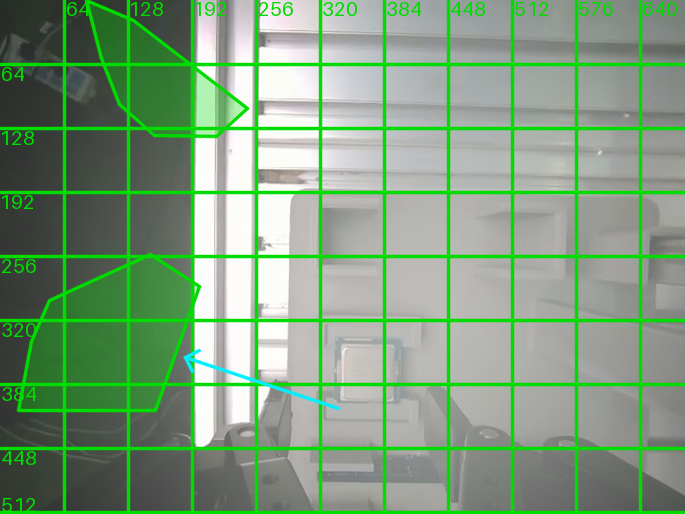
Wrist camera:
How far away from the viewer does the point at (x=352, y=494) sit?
25.2 centimetres
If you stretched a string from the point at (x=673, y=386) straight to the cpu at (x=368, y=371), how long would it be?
13.8 centimetres
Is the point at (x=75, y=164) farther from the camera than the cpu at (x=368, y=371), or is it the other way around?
The point at (x=75, y=164)
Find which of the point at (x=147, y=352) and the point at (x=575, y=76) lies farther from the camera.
The point at (x=147, y=352)
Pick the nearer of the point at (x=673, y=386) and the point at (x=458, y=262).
The point at (x=673, y=386)
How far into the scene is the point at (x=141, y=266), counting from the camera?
110.2 centimetres
